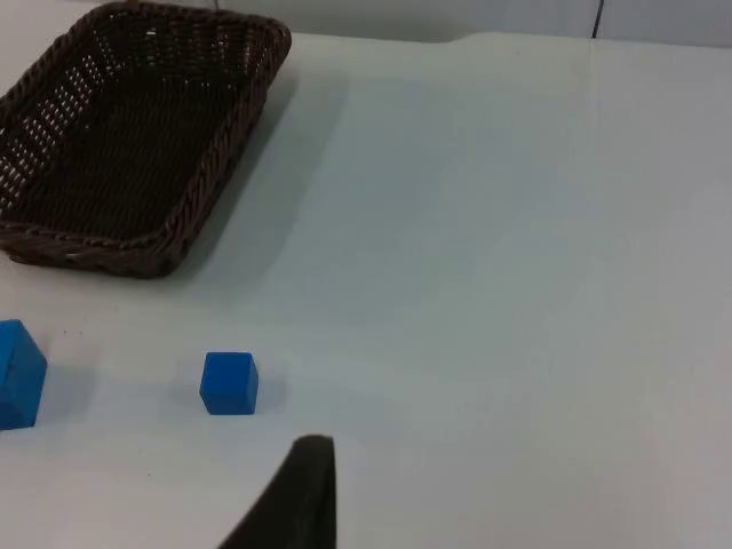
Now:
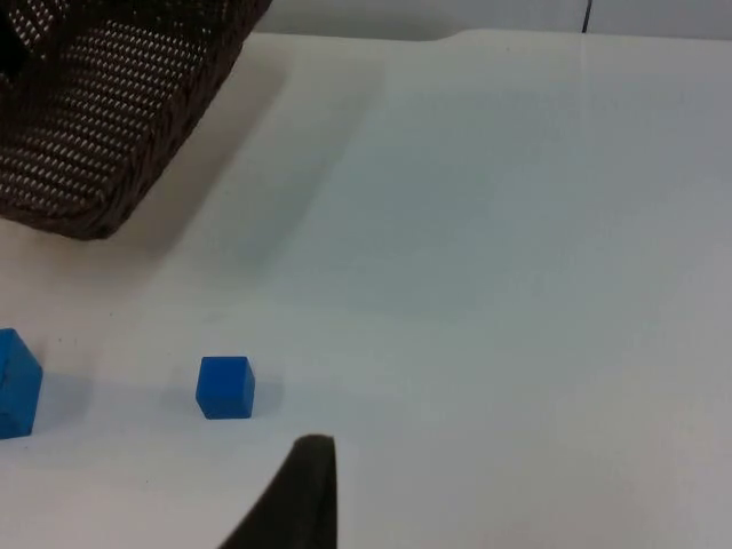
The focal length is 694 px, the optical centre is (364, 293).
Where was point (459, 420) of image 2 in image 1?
[461, 421]
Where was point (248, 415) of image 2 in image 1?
[251, 411]
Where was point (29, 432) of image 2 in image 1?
[32, 423]
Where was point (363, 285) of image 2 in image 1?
[368, 284]
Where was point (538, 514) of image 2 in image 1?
[538, 516]
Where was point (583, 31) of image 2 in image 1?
[594, 35]
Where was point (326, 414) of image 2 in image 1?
[329, 412]
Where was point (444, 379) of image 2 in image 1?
[447, 379]
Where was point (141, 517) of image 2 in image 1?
[142, 510]
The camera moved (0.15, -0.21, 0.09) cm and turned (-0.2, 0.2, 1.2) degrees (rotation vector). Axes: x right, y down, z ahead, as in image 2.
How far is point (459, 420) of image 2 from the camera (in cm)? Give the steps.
Match in image 1: (461, 421)
Lens distortion: small
Corrected for the turn = (461, 421) rotated by (0.2, -0.2, -1.2) degrees = (461, 416)
Parallax in y = 416 - 420 = -4 px, too small to triangulate
Estimated depth ~ 44.4 cm
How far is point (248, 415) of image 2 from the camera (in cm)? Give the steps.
Match in image 1: (251, 411)
Lens distortion: small
Corrected for the turn = (251, 411) rotated by (0.2, -0.2, -1.2) degrees = (251, 411)
Parallax in y = 411 - 415 = -4 px, too small to triangulate
Estimated depth ~ 44.9 cm
